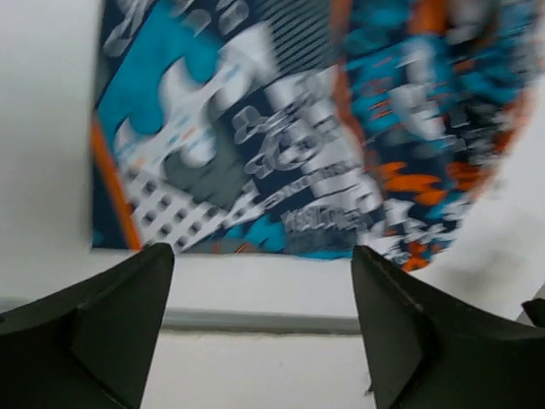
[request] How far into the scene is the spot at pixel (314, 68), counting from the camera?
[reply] 0.336 m
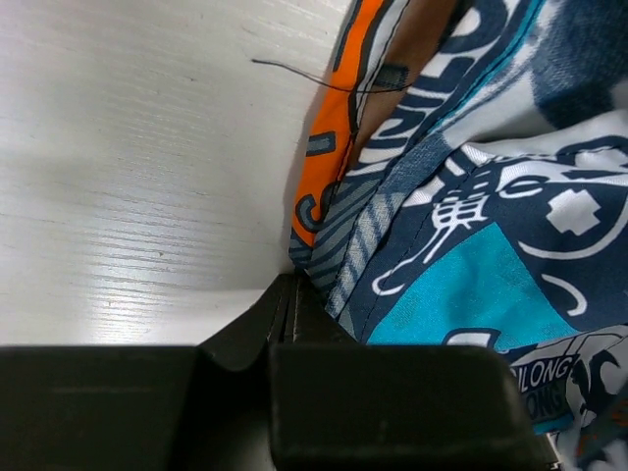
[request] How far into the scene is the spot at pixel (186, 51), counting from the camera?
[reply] 0.072 m
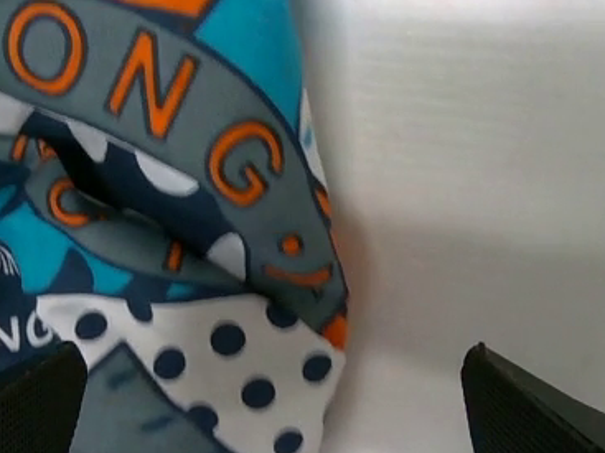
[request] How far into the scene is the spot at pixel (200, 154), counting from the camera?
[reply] 0.158 m
